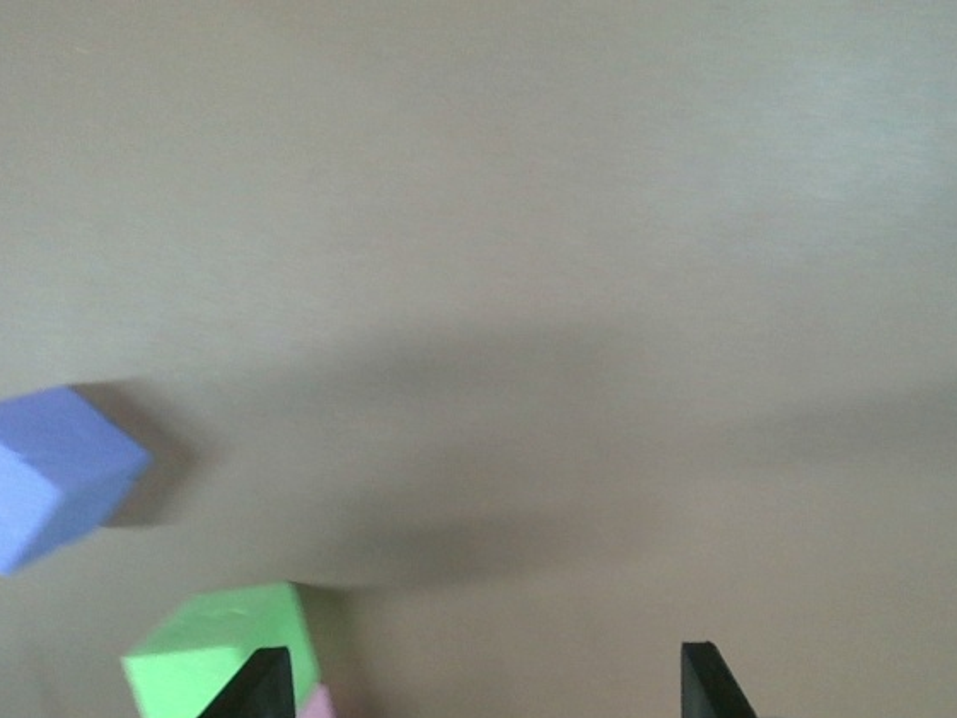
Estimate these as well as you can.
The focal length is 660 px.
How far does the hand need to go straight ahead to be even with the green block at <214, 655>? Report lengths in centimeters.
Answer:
12.0cm
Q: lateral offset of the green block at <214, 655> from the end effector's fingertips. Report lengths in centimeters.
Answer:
12.9cm to the left
